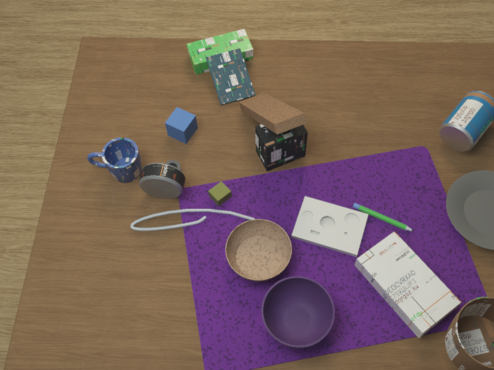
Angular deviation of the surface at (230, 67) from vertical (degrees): 71
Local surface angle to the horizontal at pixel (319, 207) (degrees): 0
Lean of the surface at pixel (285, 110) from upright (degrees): 50
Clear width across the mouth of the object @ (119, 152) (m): 0.06
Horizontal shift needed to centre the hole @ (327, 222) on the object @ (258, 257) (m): 0.15
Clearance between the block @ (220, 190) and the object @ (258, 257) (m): 0.07
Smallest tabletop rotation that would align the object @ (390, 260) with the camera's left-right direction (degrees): 54
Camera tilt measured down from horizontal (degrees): 61
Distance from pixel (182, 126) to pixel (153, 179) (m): 0.15
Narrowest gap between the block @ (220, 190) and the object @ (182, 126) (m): 0.13
